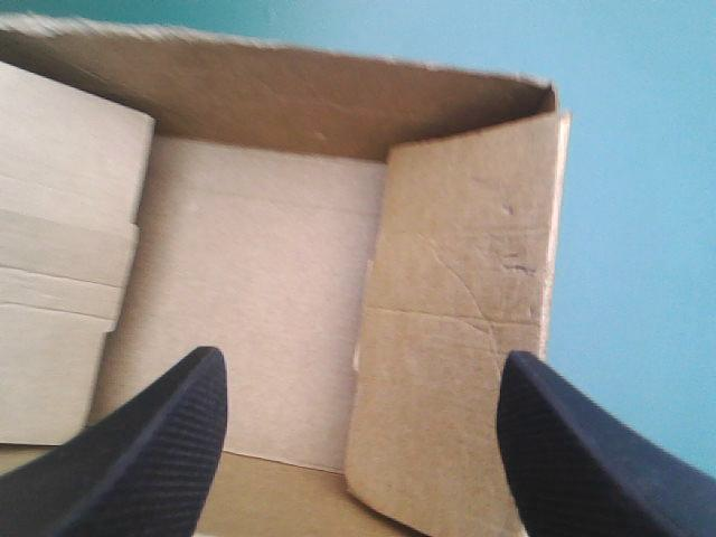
Input: Would the point at (122, 458) be farther from the viewpoint than the point at (189, 446)? Format: JSON
Output: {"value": false}
Input: Would the point at (479, 55) be farther from the viewpoint than the point at (185, 486)? Format: JSON
Output: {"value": true}
Input: What depth would a depth sensor at the camera report for the point at (710, 429)? Measure in millimeters. Format: JSON
Output: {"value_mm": 303}
Input: How far is the point at (582, 207) from me, looking through this camera? Measure in millimeters. Format: JSON
Output: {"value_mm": 331}
Input: Camera distance of the point at (599, 50)? Measure in millimeters. Format: JSON
Output: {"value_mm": 346}
Input: What's the distance between the point at (582, 207) and the point at (185, 486)? Measure in millimeters. Format: JSON
Output: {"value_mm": 292}
